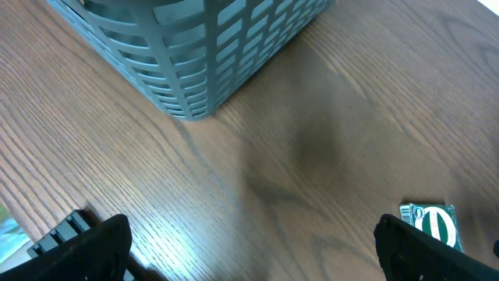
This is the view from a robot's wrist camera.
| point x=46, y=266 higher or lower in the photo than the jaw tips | lower |
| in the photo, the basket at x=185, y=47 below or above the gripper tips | above |
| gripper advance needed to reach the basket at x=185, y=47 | 0.097 metres |
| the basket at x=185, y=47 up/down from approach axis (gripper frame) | 0.055 metres up |
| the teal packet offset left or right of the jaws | 0.237 metres right |
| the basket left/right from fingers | 0.041 metres left |
